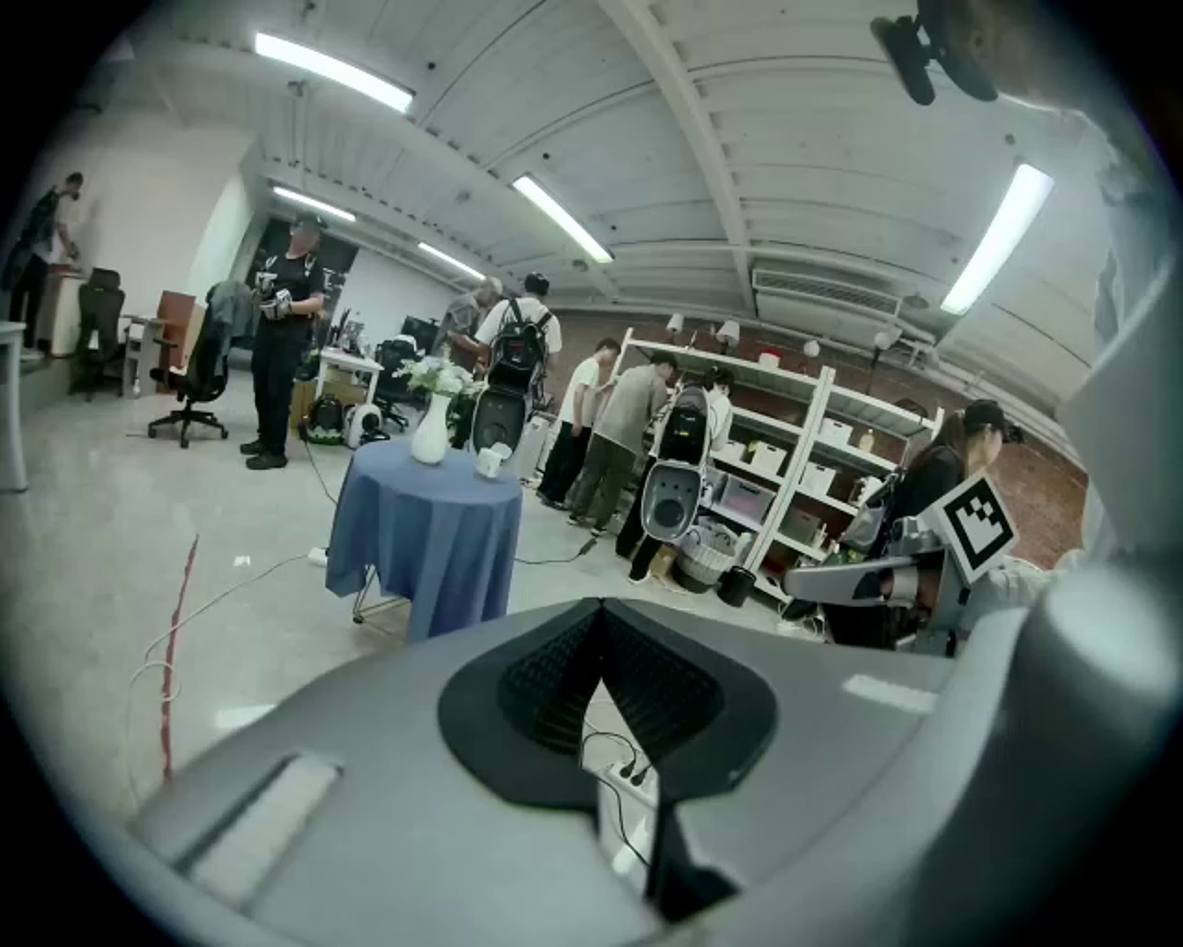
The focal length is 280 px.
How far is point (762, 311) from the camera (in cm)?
236.1
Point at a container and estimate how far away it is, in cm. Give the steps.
Position in the image: (745, 498)
Edge pixels: (723, 490), (768, 508)
Size in pixels = √((768 - 723)² + (508 - 490)²) = 48 px
Real size ≈ 39.5 cm
Depth = focal length × real size / size in pixels = 280 × 39.5 / 48 = 230.4 cm
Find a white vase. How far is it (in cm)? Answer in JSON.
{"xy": [429, 444], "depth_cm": 72.7}
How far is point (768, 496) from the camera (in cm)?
201.7
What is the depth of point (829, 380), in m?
1.781
